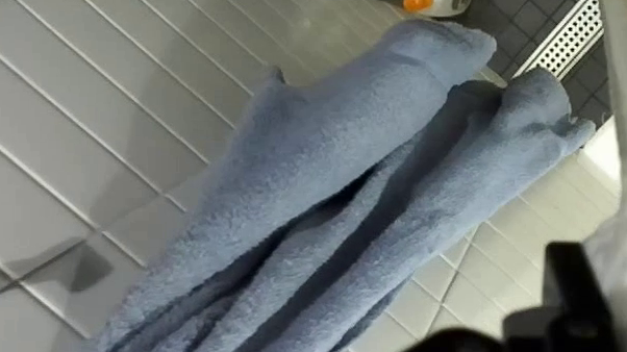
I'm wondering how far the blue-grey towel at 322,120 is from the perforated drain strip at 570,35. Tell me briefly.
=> roughly 1.02 m
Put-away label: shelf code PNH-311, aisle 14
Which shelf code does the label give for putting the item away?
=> The label gives shelf code PNH-311.
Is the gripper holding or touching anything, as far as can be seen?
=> Nothing that can be clearly seen
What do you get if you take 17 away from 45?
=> 28
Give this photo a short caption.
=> Blue-grey towel against pale tiles
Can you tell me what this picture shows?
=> A blue-grey towel hangs in folds in front of pale tiles, with a patch of dark tiles, a white perforated strip and part of an orange and white object near the top.
